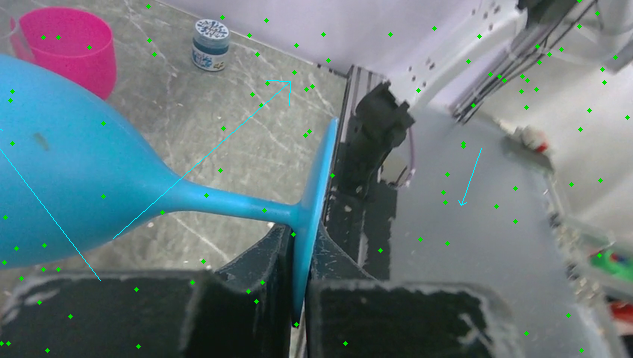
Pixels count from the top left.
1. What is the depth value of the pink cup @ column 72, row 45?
It's roughly 37.9 centimeters from the lens.
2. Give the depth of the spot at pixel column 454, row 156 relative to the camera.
Close to 71.3 centimeters.
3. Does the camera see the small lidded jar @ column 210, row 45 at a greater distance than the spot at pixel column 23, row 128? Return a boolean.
True
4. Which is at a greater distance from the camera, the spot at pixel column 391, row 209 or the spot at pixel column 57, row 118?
I think the spot at pixel column 391, row 209.
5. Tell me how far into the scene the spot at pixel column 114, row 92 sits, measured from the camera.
51.0 centimeters or so.
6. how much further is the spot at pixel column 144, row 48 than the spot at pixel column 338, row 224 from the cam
Roughly 8.0 centimeters.
